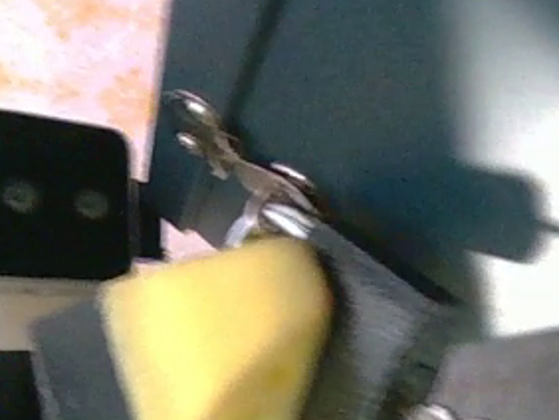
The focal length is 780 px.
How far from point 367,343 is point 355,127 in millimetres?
31

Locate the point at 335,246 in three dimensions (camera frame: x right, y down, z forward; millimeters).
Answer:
(9, 6, 118)

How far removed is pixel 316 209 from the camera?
0.13m

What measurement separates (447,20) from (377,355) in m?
0.05

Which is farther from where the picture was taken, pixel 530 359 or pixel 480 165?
pixel 530 359

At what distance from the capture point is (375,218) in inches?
4.57

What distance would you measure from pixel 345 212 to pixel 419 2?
0.05m

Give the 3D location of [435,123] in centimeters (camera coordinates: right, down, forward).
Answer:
(1.8, -1.0, 8.9)

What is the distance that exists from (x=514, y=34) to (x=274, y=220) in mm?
66

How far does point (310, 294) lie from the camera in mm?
115

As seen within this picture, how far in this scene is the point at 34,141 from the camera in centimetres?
19.1

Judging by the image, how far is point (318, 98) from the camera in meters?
0.10

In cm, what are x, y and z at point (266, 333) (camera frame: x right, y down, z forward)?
(-0.2, 1.8, 11.3)

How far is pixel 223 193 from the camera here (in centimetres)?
15.0

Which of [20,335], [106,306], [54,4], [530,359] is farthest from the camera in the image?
[54,4]

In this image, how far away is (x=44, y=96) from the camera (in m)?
0.65

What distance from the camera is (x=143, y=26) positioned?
0.66m

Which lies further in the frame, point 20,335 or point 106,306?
point 20,335

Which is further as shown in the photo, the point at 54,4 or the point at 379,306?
the point at 54,4

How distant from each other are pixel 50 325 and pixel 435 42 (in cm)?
9.6

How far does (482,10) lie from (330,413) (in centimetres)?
6.6

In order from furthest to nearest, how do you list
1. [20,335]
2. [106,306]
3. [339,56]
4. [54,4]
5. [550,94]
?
[54,4], [20,335], [106,306], [339,56], [550,94]

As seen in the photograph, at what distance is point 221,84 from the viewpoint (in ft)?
0.41
